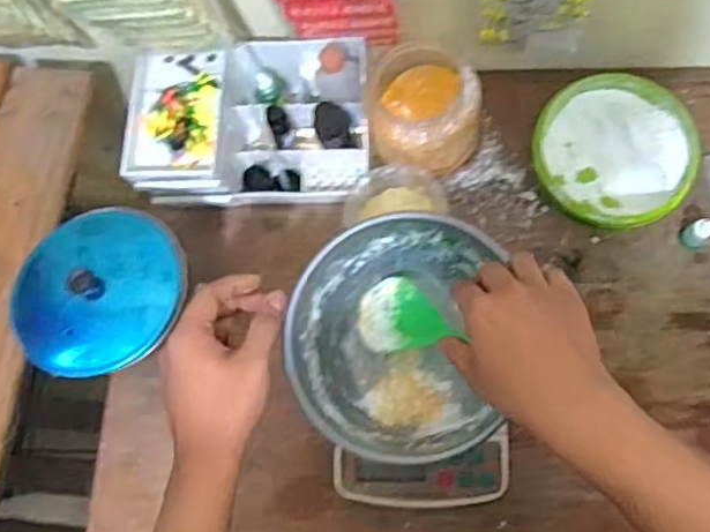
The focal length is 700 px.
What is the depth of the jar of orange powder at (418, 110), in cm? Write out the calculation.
Edge pixels: (432, 48), (432, 175)
Real span ≈ 13.0 cm
Span in the image = 175 − 48 = 127 px
Depth = focal length × real span ÷ span in the image = 700 × 13.0 ÷ 127 = 71.7 cm
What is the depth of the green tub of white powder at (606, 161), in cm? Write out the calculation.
Edge pixels: (531, 153), (703, 153)
Real span ≈ 17.6 cm
Span in the image = 703 − 531 = 172 px
Depth = focal length × real span ÷ span in the image = 700 × 17.6 ÷ 172 = 71.6 cm
